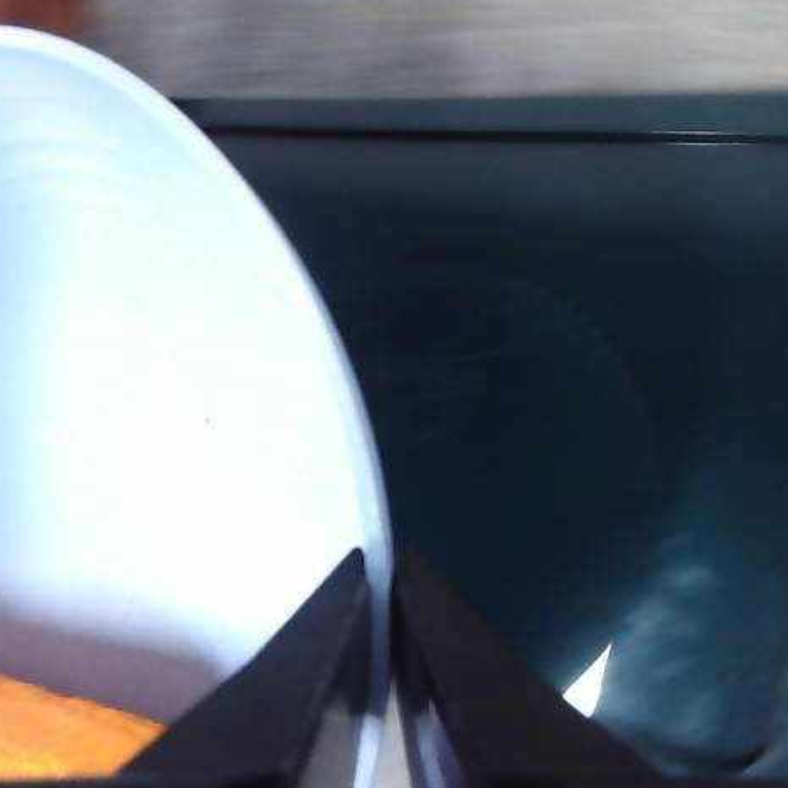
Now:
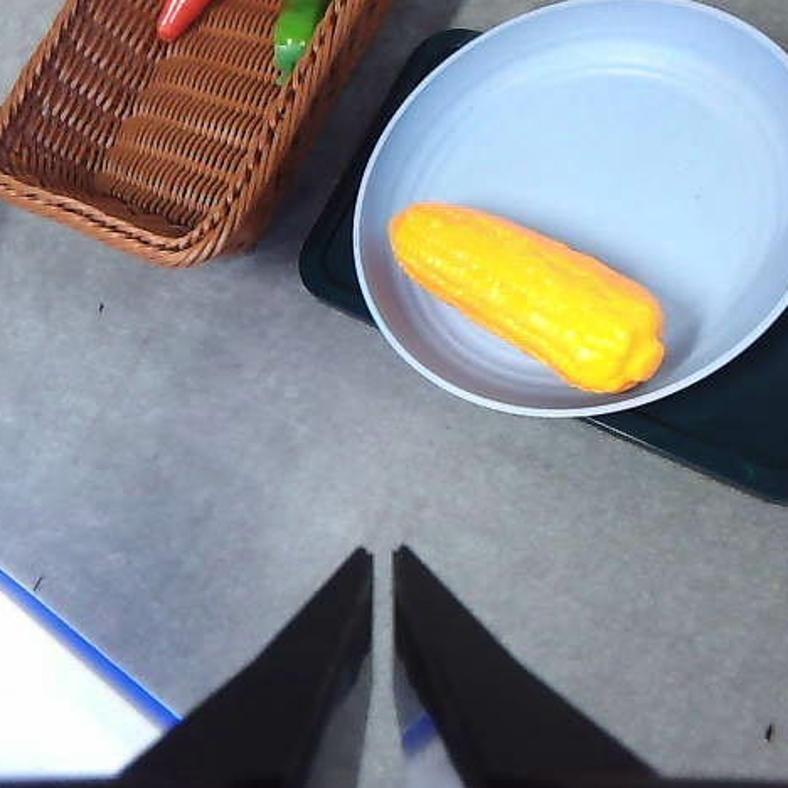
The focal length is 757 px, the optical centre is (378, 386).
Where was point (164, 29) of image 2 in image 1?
out of view
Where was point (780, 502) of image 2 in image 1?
out of view
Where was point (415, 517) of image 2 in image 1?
out of view
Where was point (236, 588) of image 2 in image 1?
out of view
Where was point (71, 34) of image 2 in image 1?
out of view
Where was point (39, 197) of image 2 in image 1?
out of view
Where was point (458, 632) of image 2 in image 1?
on the gripper
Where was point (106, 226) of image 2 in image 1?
out of view
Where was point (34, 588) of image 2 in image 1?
out of view
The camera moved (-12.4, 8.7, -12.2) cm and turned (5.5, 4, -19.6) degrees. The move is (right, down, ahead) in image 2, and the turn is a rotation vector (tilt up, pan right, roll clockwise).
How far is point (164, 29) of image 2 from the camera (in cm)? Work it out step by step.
Same point in image 1: out of view, so can't triangulate
Estimated depth ≈ 47.0 cm
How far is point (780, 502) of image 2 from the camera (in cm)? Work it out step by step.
Same point in image 1: out of view, so can't triangulate
Estimated depth ≈ 28.3 cm
